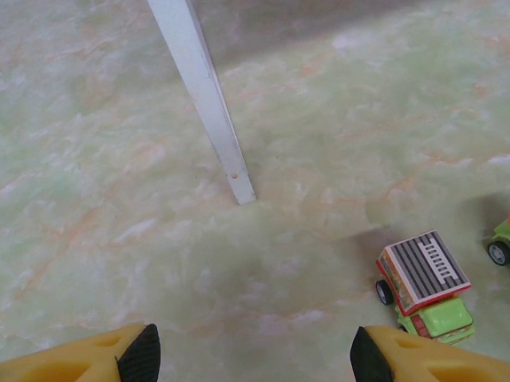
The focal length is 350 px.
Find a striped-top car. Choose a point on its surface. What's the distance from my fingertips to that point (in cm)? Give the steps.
Where the fingertips would meet: at (256, 321), depth ≈ 9.5 cm
Striped-top car: at (425, 279), depth ≈ 15.2 cm
Forward = object depth − fingertip depth = 15.2 − 9.5 = 5.7 cm
Right of the fingertips ≈ 7.4 cm
Down from the fingertips ≈ 0.0 cm
Straight-line distance = √(forward² + right² + down²) = √(5.7² + 7.4² + 0.0²) = 9.3 cm
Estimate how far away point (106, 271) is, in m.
0.221
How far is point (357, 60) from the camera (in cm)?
26.8
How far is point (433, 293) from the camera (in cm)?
14.8
